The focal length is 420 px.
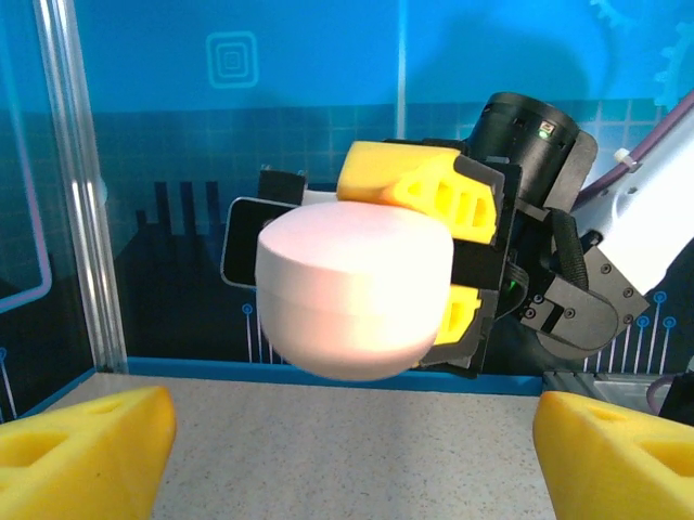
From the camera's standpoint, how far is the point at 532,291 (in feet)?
0.79

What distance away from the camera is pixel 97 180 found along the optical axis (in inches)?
26.42

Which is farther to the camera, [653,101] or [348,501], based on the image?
[653,101]

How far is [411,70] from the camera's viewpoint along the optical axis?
1.922ft

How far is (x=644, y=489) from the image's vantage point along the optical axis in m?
0.06

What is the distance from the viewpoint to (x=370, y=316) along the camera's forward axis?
0.07m

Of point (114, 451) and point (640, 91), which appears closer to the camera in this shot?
point (114, 451)

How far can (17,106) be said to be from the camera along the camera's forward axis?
1.878 ft

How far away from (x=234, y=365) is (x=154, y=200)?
30.1 cm

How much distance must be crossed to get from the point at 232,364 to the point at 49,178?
1.316ft

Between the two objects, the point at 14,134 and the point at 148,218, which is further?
the point at 148,218

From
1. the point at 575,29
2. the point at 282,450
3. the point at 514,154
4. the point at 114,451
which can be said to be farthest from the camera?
the point at 575,29

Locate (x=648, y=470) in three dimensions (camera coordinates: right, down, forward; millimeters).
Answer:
(45, 31, 62)

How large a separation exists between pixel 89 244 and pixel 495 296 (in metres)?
0.70

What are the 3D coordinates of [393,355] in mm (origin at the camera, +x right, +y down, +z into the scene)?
(9, 18, 80)

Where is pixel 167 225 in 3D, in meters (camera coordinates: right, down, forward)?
(-0.291, -0.054, 0.684)

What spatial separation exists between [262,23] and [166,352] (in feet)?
1.83

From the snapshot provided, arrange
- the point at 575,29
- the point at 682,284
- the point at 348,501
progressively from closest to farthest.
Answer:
the point at 348,501 → the point at 575,29 → the point at 682,284

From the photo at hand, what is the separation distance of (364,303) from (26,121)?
0.71 metres

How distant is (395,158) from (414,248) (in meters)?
0.05

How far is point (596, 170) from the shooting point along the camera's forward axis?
23.25 inches

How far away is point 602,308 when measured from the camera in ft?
0.78

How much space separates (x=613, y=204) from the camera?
0.26 metres
